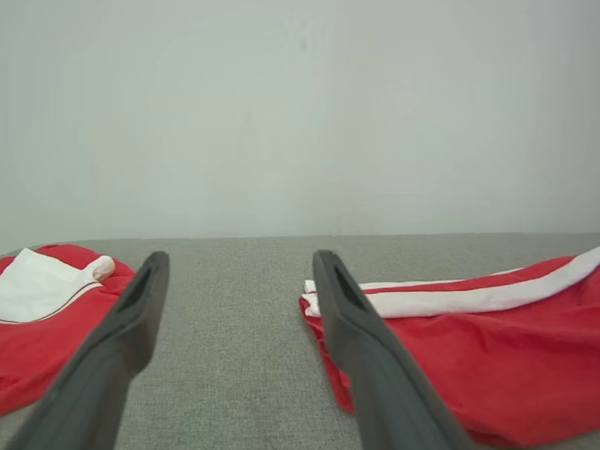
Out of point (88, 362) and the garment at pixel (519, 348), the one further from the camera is the garment at pixel (519, 348).
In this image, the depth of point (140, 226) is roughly 57.9 centimeters.
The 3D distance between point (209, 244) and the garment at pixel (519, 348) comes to 31.2 centimeters.
